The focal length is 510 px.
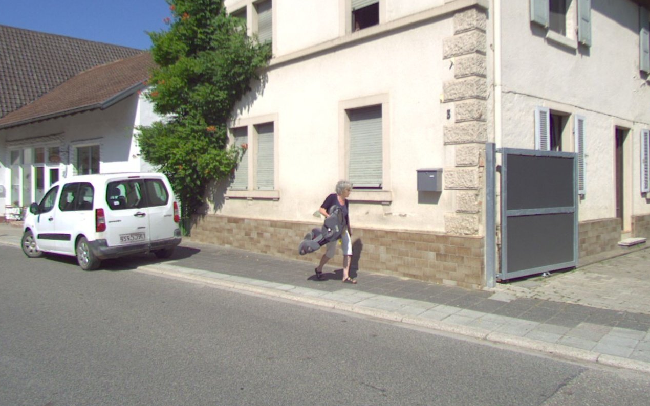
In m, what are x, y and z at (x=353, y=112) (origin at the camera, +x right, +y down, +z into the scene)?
(0.51, -1.57, 8.97)

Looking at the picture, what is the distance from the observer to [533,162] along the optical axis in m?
7.40

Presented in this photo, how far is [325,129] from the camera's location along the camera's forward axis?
932 centimetres

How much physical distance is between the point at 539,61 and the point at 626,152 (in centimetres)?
466

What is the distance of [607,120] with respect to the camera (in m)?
10.2

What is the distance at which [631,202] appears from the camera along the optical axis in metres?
11.3

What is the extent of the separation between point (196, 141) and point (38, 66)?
19013mm

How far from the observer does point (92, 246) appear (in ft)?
30.4

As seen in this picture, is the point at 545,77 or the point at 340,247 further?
the point at 545,77

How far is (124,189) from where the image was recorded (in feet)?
36.7

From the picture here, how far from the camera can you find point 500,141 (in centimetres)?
724

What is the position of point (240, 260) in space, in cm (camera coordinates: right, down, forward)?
(-168, 110, 1020)

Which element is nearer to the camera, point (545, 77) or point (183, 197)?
point (545, 77)

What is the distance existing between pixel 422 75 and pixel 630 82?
6337 millimetres

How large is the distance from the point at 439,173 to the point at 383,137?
4.62 feet

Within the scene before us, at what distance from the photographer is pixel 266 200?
35.5ft

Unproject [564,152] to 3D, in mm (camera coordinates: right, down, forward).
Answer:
(3719, -774, 7884)

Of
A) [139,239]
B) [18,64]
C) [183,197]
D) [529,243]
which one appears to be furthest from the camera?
[18,64]

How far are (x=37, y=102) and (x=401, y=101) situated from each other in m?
20.4

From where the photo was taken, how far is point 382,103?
834 centimetres

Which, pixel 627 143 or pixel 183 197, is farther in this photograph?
pixel 183 197

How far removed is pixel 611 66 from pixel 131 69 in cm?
1705

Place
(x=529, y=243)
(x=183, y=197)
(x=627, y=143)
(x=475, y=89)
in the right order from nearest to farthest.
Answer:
(x=475, y=89), (x=529, y=243), (x=627, y=143), (x=183, y=197)
